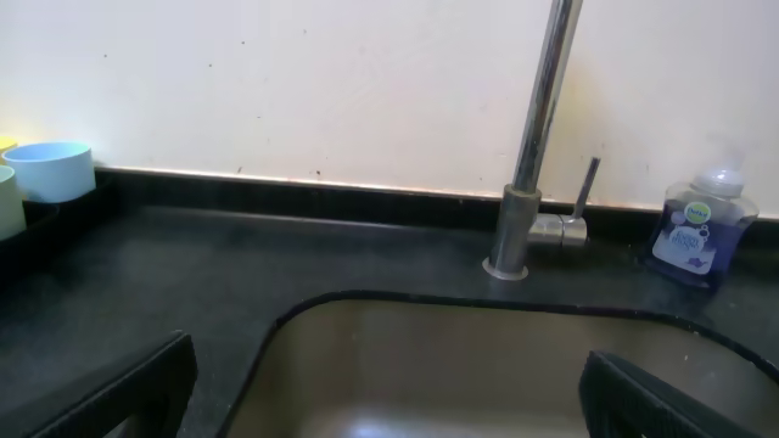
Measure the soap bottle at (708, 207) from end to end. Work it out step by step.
True size ≈ 13.2 cm
Edges: (674, 277), (735, 156)
Size in the image = √((735 − 674)² + (277 − 156)²) = 136 px
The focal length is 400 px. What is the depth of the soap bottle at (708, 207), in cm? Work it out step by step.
Depth = focal length × true size ÷ size in the image = 400 × 13.2 ÷ 136 = 38.8 cm
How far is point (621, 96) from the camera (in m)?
0.431
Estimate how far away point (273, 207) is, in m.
0.487
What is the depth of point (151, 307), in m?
0.348
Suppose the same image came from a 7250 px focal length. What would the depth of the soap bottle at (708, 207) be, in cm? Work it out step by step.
Depth = focal length × true size ÷ size in the image = 7250 × 13.2 ÷ 136 = 703.7 cm
